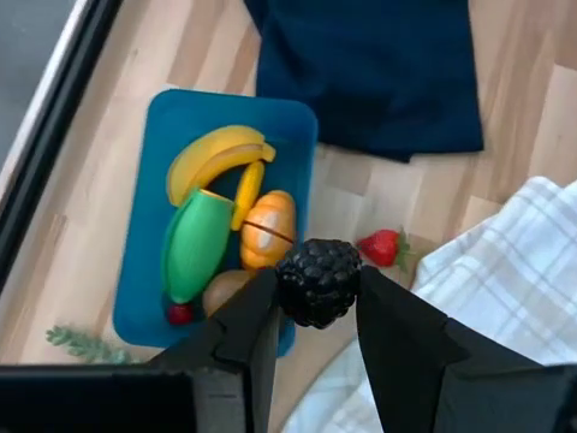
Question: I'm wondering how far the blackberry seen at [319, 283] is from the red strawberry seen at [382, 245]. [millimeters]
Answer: 221 mm

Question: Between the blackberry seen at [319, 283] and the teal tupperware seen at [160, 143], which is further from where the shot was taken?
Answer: the teal tupperware

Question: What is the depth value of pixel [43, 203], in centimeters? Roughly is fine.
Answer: 35 cm

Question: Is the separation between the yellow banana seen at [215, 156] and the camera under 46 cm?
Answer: yes

